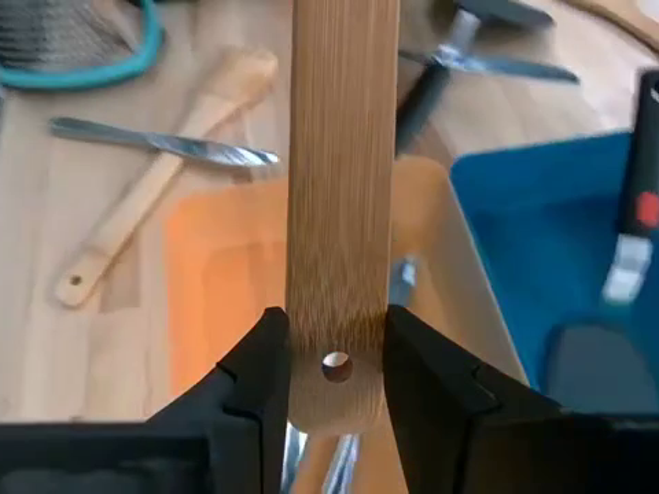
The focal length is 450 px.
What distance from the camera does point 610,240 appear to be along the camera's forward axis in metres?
0.360

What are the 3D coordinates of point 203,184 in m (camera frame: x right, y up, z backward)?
(-0.105, 0.052, -0.366)

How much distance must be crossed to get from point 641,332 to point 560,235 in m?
0.086

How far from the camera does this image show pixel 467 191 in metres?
0.338

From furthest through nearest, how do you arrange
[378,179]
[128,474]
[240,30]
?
[240,30], [378,179], [128,474]

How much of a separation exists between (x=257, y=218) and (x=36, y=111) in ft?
0.841

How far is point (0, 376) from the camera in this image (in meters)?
0.286

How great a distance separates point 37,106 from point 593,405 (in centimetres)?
51.6

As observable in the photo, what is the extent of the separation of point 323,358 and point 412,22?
458 mm

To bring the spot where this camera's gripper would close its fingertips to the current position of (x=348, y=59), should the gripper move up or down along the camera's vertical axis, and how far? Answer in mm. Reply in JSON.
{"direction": "up", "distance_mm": 58}

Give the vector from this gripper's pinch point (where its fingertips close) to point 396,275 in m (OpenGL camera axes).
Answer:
(0.046, -0.002, -0.223)

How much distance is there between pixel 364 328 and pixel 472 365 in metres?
0.030

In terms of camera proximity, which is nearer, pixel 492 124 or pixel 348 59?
pixel 348 59

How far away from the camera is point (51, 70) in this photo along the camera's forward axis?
1.285ft

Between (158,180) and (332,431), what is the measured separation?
308mm

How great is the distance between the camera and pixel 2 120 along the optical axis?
1.286ft

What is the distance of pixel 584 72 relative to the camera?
0.448 metres

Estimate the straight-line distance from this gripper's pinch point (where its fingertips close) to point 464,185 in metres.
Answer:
0.250

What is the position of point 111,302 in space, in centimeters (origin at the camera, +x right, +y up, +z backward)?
(-15.9, -4.1, -31.4)

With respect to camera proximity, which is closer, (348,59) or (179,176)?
(348,59)

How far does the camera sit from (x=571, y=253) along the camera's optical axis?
0.354m

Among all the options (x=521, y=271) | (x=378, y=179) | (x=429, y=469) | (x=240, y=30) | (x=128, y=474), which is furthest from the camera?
(x=240, y=30)

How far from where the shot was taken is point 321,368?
0.339ft

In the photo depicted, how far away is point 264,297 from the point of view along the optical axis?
0.323 m

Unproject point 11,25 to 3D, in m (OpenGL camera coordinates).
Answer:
(-0.272, 0.190, -0.361)

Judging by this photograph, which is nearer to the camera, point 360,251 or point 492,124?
point 360,251

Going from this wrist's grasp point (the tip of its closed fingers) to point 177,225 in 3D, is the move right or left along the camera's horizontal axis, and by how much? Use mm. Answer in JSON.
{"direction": "left", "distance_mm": 103}
